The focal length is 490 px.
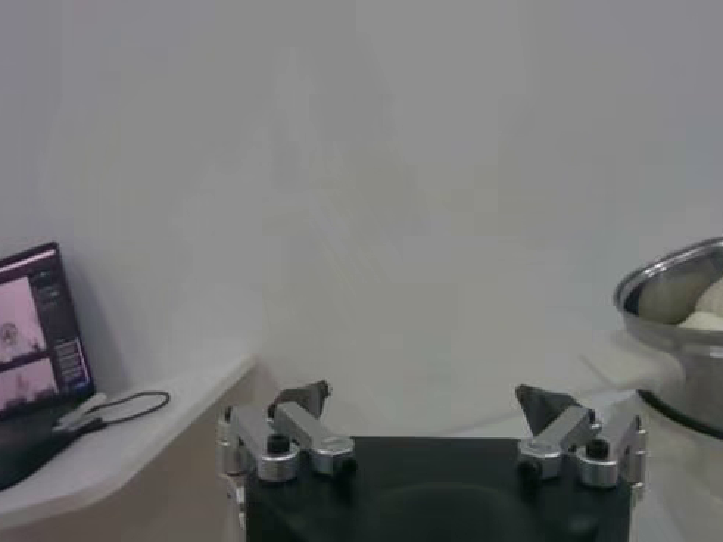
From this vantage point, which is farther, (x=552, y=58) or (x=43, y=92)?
(x=43, y=92)

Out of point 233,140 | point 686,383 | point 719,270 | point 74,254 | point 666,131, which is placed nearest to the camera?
point 686,383

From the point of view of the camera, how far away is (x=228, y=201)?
2.514 ft

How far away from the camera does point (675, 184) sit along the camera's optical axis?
2.049 ft

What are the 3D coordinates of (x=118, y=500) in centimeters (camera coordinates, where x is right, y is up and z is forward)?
(-41.5, -39.3, 86.5)

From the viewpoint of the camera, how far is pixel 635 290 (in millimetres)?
428

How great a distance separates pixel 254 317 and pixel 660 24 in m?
0.71

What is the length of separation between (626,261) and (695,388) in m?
0.41

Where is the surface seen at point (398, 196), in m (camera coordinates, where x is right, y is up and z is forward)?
(0.056, 0.109, 0.713)

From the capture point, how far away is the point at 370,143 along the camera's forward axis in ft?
2.34

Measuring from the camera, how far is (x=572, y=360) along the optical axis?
69.1 centimetres

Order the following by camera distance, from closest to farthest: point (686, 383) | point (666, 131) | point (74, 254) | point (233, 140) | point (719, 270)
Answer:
point (686, 383) < point (719, 270) < point (666, 131) < point (233, 140) < point (74, 254)

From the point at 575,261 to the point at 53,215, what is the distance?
824mm

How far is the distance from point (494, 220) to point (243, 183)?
1.253ft

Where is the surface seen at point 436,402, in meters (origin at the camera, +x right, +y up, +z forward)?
(0.117, -0.203, 0.740)

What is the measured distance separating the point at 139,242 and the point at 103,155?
146 mm

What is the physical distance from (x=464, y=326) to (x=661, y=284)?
314mm

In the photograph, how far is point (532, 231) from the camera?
0.68 m

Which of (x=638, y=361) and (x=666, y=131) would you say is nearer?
(x=638, y=361)

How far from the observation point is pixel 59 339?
807 mm

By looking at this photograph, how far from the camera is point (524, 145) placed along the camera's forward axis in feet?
2.19

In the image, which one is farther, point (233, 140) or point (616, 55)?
point (233, 140)

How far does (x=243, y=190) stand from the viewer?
2.494 feet
